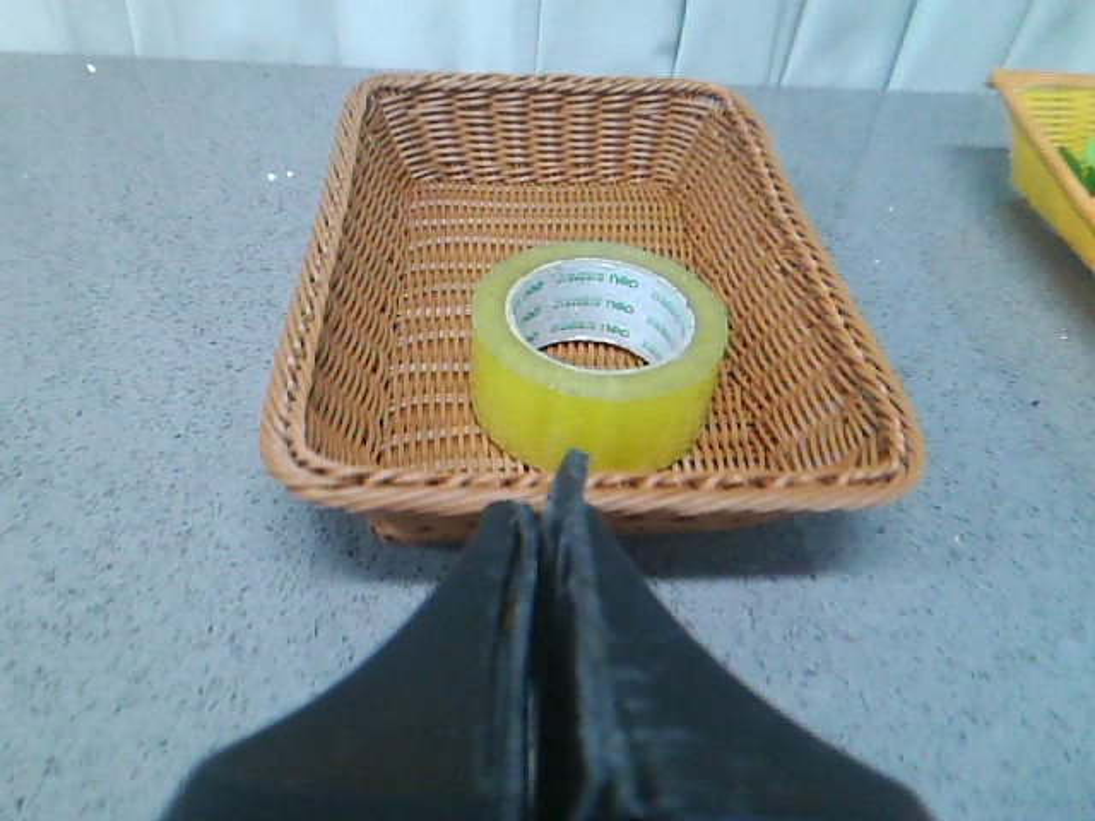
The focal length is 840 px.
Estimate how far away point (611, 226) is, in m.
0.51
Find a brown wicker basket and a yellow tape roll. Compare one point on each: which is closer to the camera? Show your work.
Brown wicker basket: at (457, 171), depth ≈ 54.0 cm
Yellow tape roll: at (628, 298), depth ≈ 39.8 cm
Comparison: 39.8 < 54.0
Closer: yellow tape roll
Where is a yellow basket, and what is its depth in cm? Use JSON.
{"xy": [1051, 106], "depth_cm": 58.4}
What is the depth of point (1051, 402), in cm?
43.5
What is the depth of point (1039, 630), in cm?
33.1
